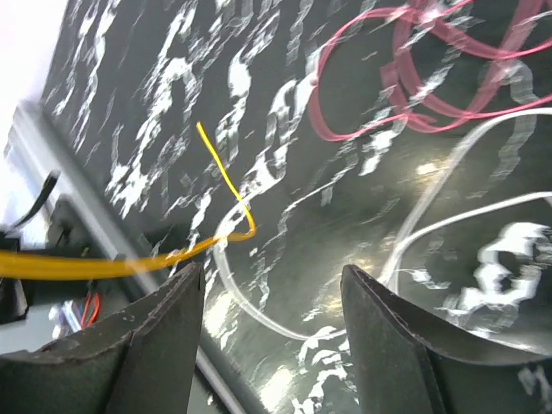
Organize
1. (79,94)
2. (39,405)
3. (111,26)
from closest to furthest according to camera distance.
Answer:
1. (39,405)
2. (111,26)
3. (79,94)

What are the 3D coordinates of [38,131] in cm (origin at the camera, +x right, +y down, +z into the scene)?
(-31.6, -10.0, 52.2)

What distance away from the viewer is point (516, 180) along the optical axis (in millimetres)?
183

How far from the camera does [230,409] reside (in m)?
0.30

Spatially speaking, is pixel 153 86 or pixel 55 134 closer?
pixel 153 86

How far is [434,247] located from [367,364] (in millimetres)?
117

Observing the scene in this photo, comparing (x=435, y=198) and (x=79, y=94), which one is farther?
(x=79, y=94)

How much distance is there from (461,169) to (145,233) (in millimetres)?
279

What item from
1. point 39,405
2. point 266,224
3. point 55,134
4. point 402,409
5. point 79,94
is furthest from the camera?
point 55,134

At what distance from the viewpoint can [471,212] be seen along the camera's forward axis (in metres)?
0.20

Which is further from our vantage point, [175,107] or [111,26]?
[111,26]

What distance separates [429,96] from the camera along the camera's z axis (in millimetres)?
210

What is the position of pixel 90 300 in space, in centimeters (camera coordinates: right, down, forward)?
(-19.6, 9.9, 40.8)

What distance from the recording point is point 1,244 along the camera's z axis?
0.33 m

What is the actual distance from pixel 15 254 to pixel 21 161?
0.27 metres

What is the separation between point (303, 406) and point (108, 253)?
25.4 centimetres

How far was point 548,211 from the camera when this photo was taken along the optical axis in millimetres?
175

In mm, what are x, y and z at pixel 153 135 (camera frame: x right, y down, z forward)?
(-113, -65, 362)

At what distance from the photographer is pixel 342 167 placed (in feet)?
0.79

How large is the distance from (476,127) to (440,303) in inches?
3.60

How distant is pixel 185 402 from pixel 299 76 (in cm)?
21.1

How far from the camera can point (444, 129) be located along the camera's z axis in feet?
0.67

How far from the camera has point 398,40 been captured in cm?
22.1
